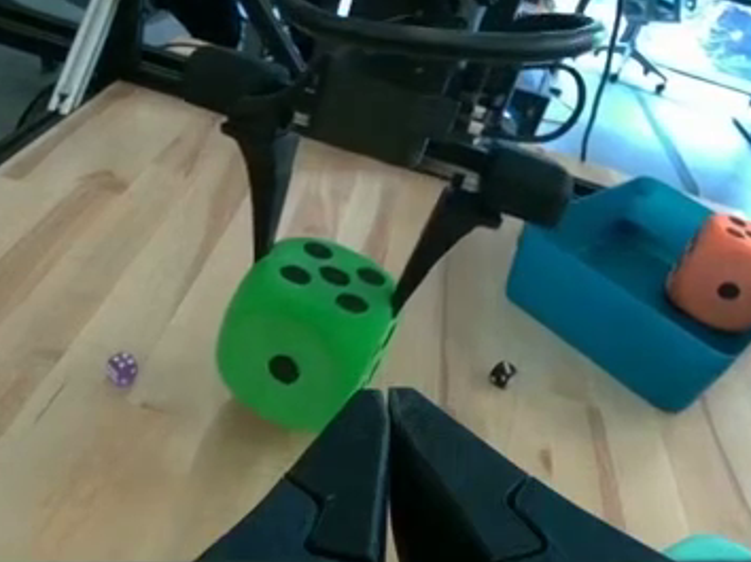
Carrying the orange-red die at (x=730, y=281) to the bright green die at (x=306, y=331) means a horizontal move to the left in the frame.
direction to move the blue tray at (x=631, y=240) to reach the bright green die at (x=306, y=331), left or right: left
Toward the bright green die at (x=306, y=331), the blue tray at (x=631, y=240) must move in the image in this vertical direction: down.
